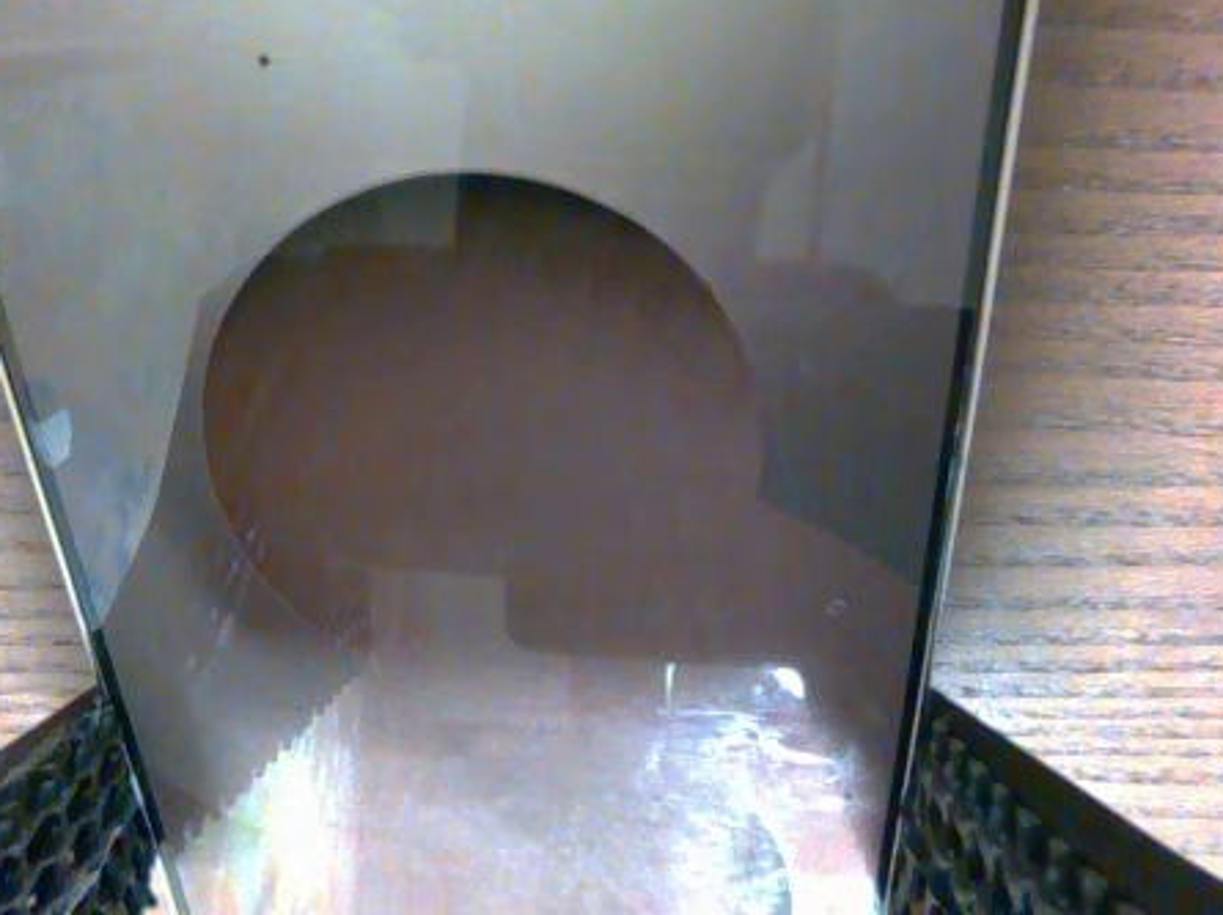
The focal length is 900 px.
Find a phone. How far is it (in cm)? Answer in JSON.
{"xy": [476, 223], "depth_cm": 7.3}
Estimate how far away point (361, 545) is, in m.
0.083
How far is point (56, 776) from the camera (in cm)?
7.4
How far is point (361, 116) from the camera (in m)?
0.070
